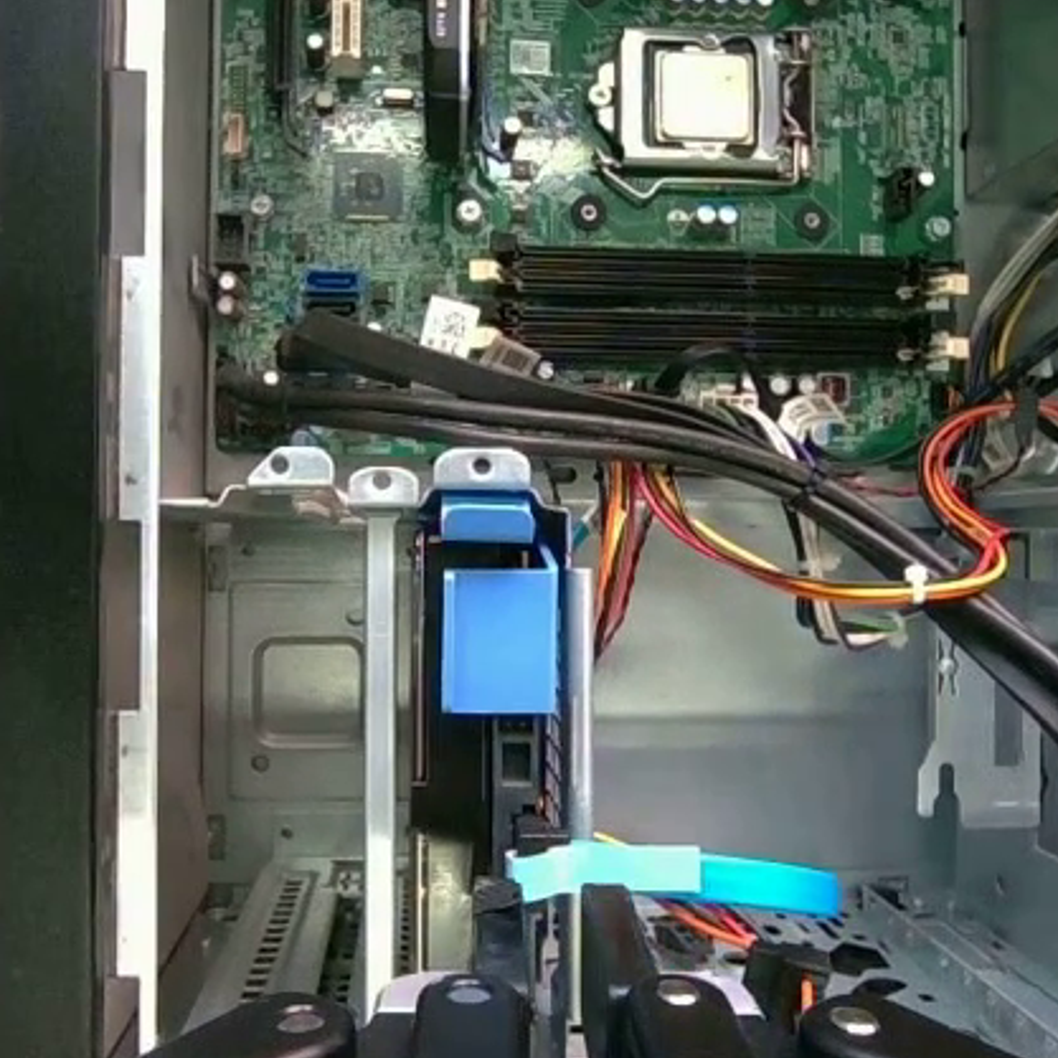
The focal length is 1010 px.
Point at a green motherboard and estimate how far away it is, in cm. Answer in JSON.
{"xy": [326, 176], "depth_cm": 32.2}
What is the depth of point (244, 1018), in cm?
10.3
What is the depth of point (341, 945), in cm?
27.1
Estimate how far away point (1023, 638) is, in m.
0.243
